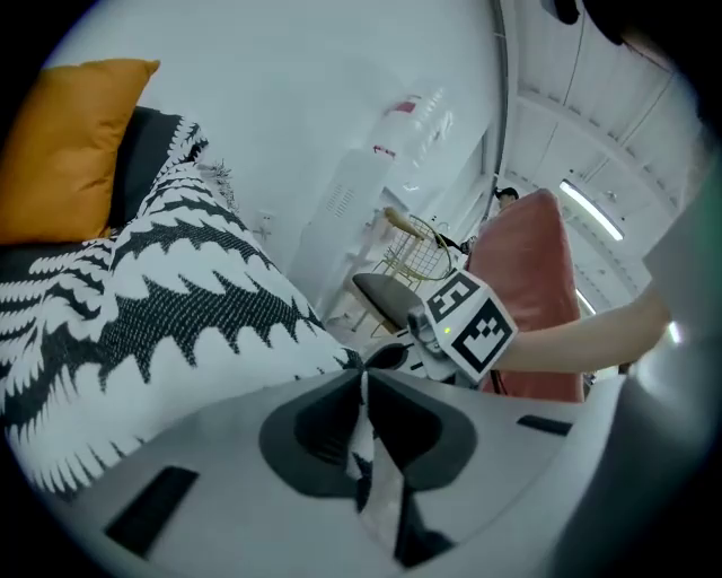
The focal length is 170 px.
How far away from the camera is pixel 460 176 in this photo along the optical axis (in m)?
1.981

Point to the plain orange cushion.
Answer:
(68, 147)

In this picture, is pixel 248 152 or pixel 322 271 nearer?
pixel 248 152

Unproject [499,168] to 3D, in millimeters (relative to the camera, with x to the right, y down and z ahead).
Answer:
(2447, -2129, 2152)

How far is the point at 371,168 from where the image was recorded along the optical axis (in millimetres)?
556

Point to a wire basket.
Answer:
[420,254]

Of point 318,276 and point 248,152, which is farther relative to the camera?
point 318,276

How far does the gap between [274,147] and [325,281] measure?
54.3cm

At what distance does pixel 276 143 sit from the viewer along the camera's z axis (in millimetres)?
435

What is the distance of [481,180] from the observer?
2.443m

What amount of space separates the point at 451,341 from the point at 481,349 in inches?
1.11

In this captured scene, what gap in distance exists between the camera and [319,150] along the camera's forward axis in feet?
1.793

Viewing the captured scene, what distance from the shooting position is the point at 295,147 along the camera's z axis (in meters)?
0.482

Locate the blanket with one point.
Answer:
[169,305]

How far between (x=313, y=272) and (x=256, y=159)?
0.495m

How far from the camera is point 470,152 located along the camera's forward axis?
1.337 m

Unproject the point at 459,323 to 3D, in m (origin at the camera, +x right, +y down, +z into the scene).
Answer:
(0.073, 0.026, 0.116)

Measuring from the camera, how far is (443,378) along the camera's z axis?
0.127 metres

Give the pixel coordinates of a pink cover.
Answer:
(530,282)

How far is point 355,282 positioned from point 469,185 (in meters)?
3.201
